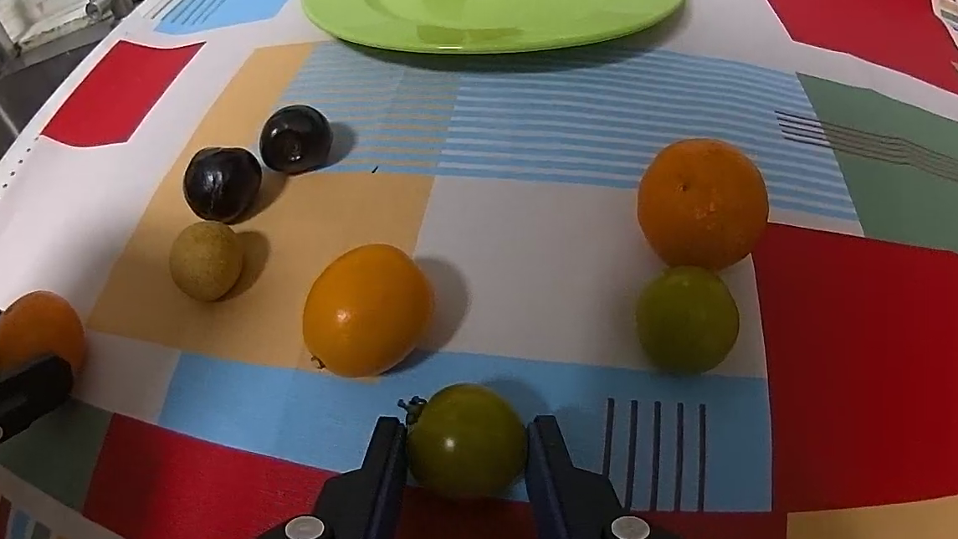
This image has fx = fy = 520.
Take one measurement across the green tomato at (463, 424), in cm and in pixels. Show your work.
Actual size ~ 2.7 cm
Edge pixels: (459, 383), (472, 497)
Apparent size = sqrt((472 - 459)**2 + (497 - 383)**2) = 115 px
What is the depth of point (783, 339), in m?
0.137
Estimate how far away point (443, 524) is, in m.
0.121
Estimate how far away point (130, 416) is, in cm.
14.2
